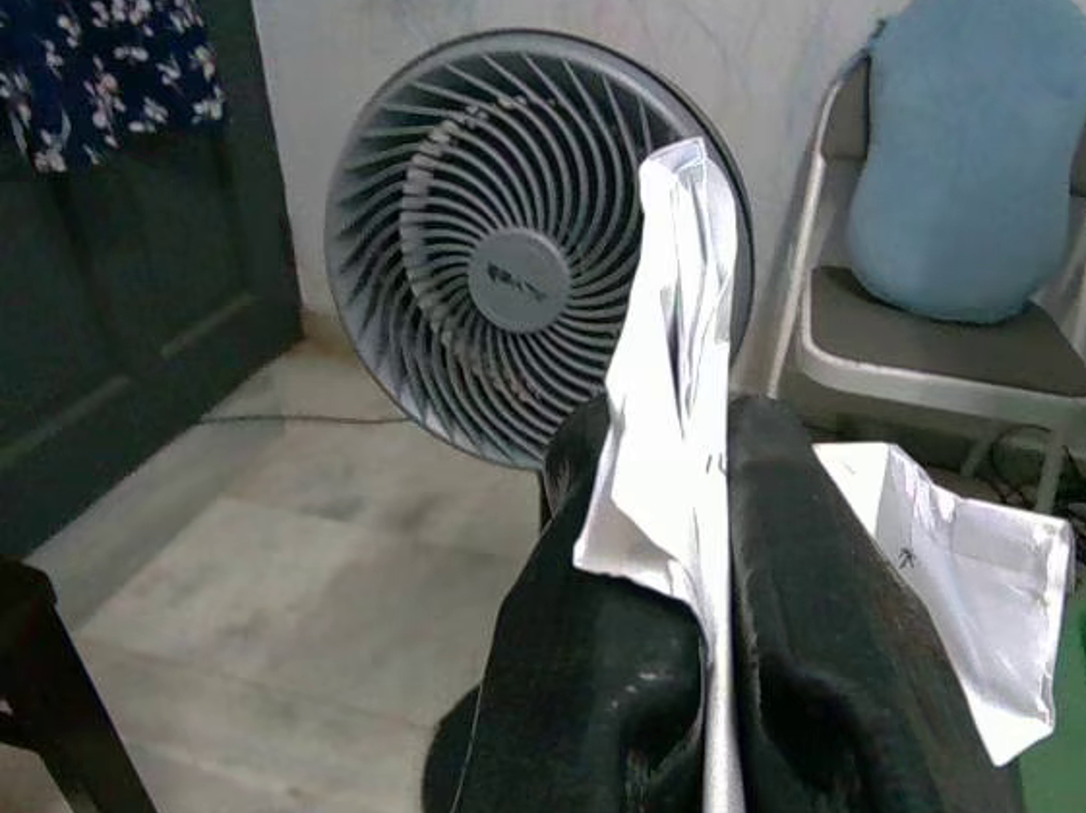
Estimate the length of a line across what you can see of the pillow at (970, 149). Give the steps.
Actual span ≈ 24.9 cm
Opposite edges: (869, 136), (1071, 163)
Span in the image = √((1071 − 869)² + (163 − 136)²) = 204 px
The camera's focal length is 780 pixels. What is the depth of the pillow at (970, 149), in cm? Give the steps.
Distance from the camera = focal length × actual span / span in the image = 780 × 24.9 / 204 = 95.2 cm
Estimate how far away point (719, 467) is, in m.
0.072
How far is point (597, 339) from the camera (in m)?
0.445
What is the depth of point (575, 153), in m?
0.414
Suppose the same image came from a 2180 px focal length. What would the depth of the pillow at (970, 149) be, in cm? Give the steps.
Distance from the camera = focal length × actual span / span in the image = 2180 × 24.9 / 204 = 266.1 cm
